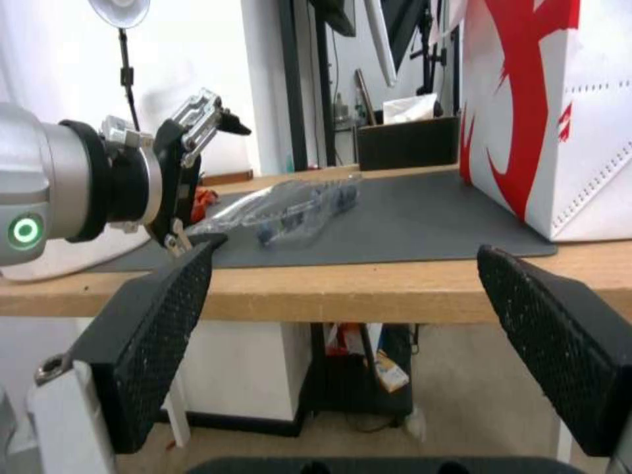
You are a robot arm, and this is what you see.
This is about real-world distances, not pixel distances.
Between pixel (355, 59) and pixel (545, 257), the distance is 8.7 feet.
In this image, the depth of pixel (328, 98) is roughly 4.8 feet.
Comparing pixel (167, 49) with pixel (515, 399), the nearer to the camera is pixel (167, 49).
